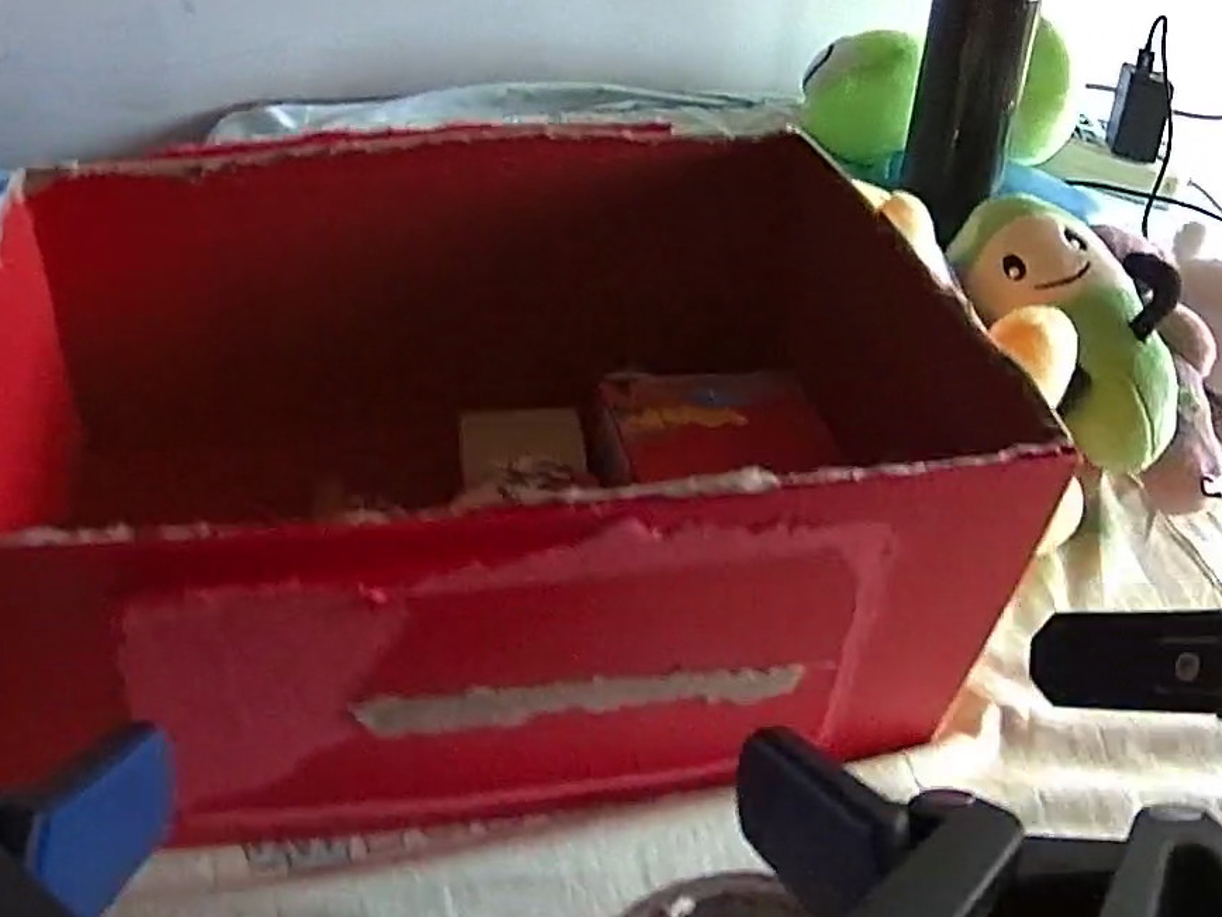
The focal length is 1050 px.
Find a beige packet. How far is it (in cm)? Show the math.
Location: (520, 451)
Endpoints: (460, 454), (583, 440)
Span in the image = sqrt((583 - 460)^2 + (454 - 440)^2) = 124 px
Actual span ≈ 4.5 cm
Depth = focal length * actual span / span in the image = 1050 * 4.5 / 124 = 38.1 cm
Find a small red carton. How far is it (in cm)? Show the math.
Location: (717, 423)
Endpoints: (587, 429), (828, 427)
Span in the image = sqrt((828 - 587)^2 + (429 - 427)^2) = 241 px
Actual span ≈ 9.0 cm
Depth = focal length * actual span / span in the image = 1050 * 9.0 / 241 = 39.2 cm
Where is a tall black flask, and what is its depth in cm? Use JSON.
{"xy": [984, 57], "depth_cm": 46.2}
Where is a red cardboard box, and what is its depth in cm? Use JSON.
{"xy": [576, 648], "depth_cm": 24.8}
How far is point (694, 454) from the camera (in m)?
0.359
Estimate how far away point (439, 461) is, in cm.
42.0
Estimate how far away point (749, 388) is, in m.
0.390
